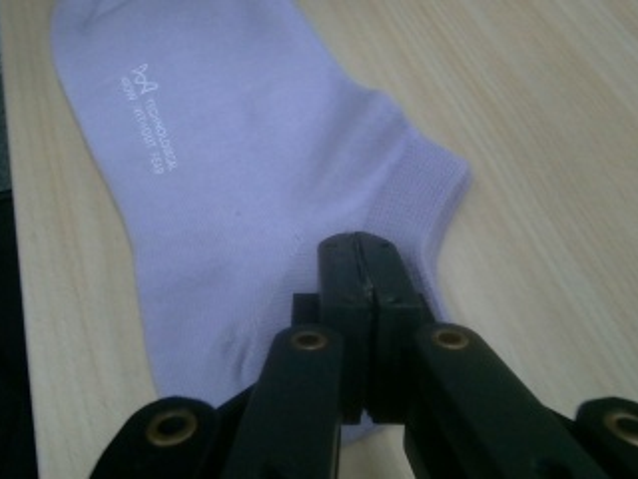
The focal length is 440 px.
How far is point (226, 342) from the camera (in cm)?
9.3
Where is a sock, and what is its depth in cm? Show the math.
Position in the image: (262, 156)
Endpoints: (119, 209), (404, 119)
Size in pixels = √((404 - 119)² + (209 - 119)²) = 299 px
Actual size ≈ 9.1 cm
Distance = focal length · actual size / size in pixels = 440 · 9.1 / 299 = 13.4 cm
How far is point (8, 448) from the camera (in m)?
0.187
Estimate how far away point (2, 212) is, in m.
0.296
